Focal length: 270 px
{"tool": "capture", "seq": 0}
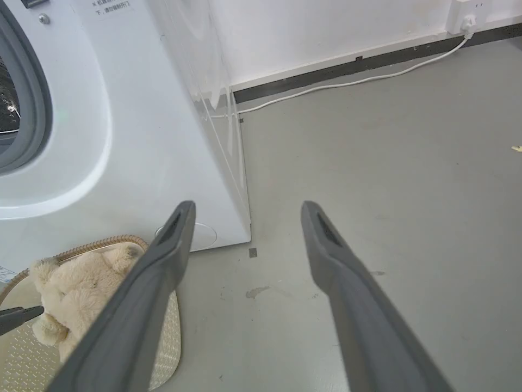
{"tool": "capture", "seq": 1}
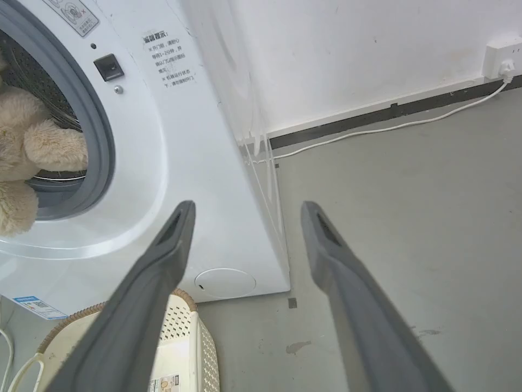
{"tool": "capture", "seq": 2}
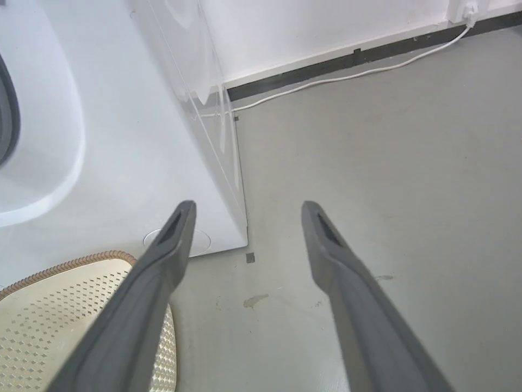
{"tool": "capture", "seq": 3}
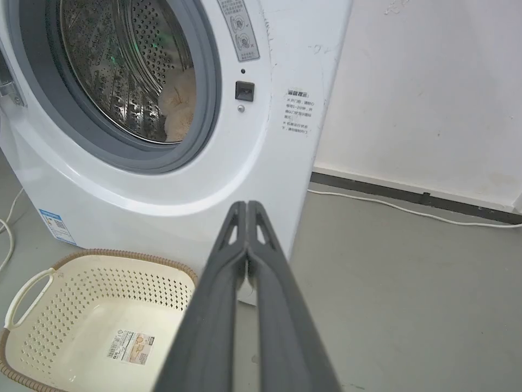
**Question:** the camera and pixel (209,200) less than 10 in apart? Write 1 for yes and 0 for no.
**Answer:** 0

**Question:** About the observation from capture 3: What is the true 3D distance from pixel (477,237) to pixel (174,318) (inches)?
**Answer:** 35.3 in

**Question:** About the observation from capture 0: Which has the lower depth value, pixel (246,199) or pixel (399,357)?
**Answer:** pixel (399,357)

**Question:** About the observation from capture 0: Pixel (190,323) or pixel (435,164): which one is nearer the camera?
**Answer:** pixel (190,323)

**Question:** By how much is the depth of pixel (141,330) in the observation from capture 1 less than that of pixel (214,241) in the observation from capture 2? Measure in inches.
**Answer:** 16.0 in

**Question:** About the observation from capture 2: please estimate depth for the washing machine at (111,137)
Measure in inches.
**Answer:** 10.5 in

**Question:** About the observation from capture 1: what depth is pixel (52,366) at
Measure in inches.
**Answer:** 16.3 in

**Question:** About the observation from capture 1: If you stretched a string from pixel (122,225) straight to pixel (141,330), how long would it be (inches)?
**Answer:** 15.3 in

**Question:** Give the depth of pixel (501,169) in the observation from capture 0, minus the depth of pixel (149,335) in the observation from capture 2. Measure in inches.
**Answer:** 19.9 in

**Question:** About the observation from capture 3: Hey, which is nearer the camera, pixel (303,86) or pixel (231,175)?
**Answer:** pixel (303,86)

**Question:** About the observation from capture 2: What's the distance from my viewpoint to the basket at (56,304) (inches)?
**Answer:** 17.2 in

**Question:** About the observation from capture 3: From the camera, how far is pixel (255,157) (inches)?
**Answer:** 13.7 in

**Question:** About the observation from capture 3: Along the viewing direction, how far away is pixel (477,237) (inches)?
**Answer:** 32.9 in

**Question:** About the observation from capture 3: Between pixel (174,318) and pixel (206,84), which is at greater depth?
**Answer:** pixel (174,318)

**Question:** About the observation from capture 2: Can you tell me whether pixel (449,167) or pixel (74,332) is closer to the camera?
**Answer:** pixel (74,332)

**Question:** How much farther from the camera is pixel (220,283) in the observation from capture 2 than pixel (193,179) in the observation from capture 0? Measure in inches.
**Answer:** 4.9 in

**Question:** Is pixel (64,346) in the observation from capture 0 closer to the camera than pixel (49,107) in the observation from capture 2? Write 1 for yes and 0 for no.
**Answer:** 0

